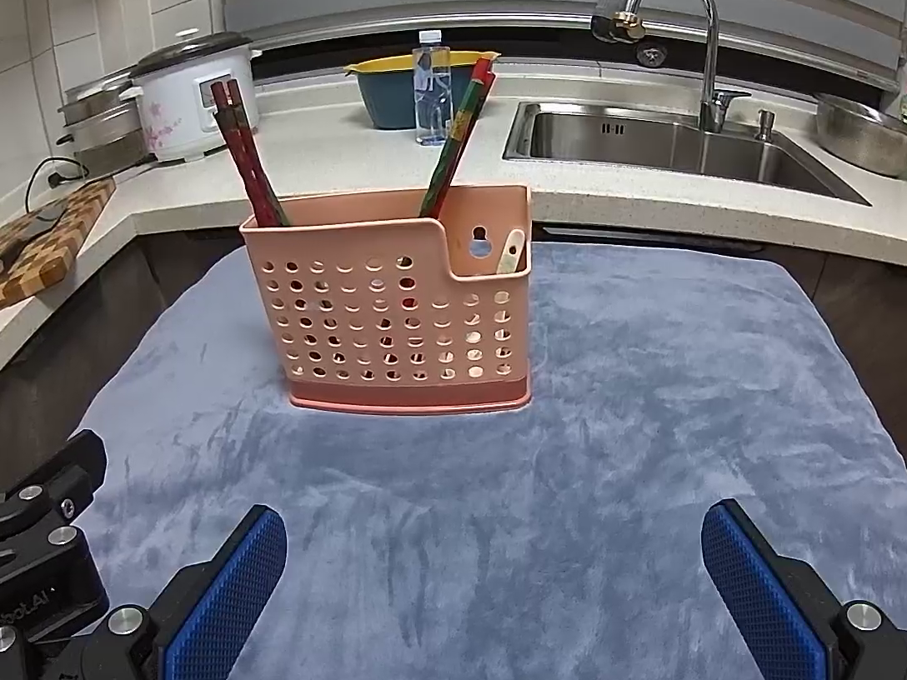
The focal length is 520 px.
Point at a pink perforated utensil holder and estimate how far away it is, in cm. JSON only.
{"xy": [392, 308], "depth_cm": 31.7}
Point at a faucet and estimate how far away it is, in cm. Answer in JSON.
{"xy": [614, 22], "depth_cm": 68.8}
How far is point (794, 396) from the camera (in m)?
0.357
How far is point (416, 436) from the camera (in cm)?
34.8
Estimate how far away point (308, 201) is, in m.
0.338
